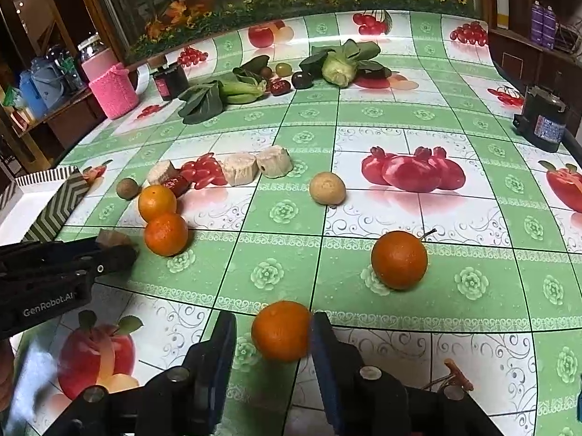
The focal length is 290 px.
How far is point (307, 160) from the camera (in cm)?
23.7
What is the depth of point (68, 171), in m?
0.301
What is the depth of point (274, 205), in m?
0.211
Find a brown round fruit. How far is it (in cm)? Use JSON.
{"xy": [128, 189], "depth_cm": 25.8}
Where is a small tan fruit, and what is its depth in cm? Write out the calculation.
Location: (327, 189)
Edge pixels: (309, 188), (345, 188)
Size in pixels = 345 − 309 = 36 px
True size ≈ 2.5 cm
Distance = focal length × true size / size in pixels = 290 × 2.5 / 36 = 20.1 cm
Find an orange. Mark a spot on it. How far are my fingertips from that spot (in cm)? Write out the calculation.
Where the fingertips would meet: at (271, 325), depth ≈ 12.9 cm
Orange: at (281, 324), depth ≈ 12.2 cm
Forward = object depth − fingertip depth = 12.2 − 12.9 = -0.7 cm
Right of the fingertips ≈ 0.4 cm
Down from the fingertips ≈ -0.2 cm
Total distance = √(forward² + right² + down²) = √((-0.7)² + 0.4² + (-0.2)²) = 0.8 cm
